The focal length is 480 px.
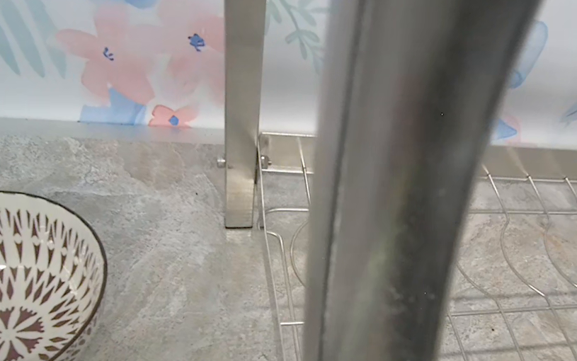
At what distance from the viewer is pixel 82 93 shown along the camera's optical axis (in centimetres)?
43.6

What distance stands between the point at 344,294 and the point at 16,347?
0.267m

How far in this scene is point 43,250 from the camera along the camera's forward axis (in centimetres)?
29.1

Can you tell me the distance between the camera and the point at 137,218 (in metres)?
0.358

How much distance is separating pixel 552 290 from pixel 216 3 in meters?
0.336

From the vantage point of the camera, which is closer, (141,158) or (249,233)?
(249,233)

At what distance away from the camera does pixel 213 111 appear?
0.458 meters

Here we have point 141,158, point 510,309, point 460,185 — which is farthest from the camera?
point 141,158

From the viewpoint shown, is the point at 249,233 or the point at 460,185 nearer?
the point at 460,185

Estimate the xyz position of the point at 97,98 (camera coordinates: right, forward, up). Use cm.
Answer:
(-15.3, 43.9, 5.7)

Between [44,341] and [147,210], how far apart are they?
116 mm

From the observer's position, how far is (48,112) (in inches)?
17.38

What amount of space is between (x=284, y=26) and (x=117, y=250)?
0.211 meters

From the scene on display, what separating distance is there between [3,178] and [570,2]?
1.556 ft

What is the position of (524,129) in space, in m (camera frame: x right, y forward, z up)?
(0.259, 0.507, 0.051)

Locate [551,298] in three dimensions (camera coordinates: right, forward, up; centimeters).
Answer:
(21.1, 34.6, -8.7)

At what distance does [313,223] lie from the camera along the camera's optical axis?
0.201 feet

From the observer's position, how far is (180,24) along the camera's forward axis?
411 millimetres

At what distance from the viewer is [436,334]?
0.062 metres

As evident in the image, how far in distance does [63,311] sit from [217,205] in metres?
0.130

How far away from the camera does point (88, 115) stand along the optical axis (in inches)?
17.61

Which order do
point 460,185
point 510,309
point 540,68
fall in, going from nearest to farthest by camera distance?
point 460,185 < point 510,309 < point 540,68
